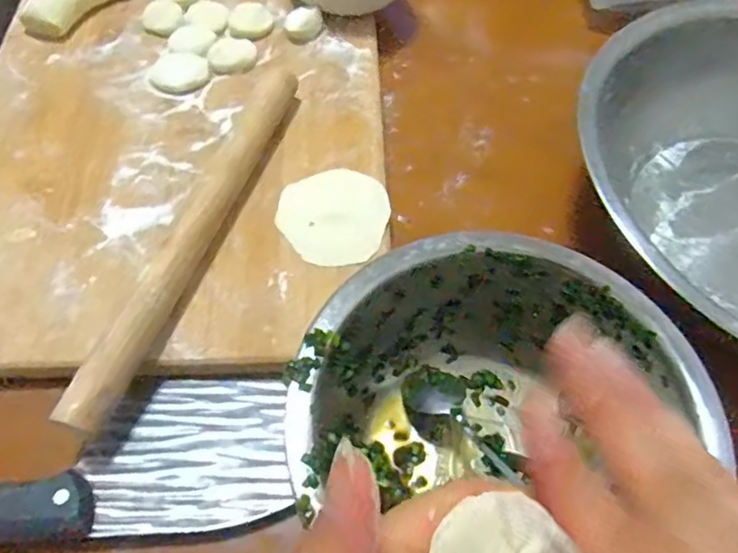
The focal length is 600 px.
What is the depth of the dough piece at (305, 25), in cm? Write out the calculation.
Opposite edges: (282, 25), (323, 25)
Physical span ≈ 3.3 cm
Apparent span = 323 − 282 = 41 px
Distance from the camera = focal length × physical span / apparent span = 600 × 3.3 / 41 = 48.3 cm
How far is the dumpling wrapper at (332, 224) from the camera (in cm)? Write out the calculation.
Opposite edges: (274, 218), (389, 218)
Physical span ≈ 7.6 cm
Apparent span = 389 − 274 = 115 px
Distance from the camera = focal length × physical span / apparent span = 600 × 7.6 / 115 = 39.7 cm
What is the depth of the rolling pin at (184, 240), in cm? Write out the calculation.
Opposite edges: (293, 76), (71, 430)
Physical span ≈ 25.7 cm
Apparent span = √((293 − 71)² + (430 − 76)²) = 418 px
Distance from the camera = focal length × physical span / apparent span = 600 × 25.7 / 418 = 36.9 cm
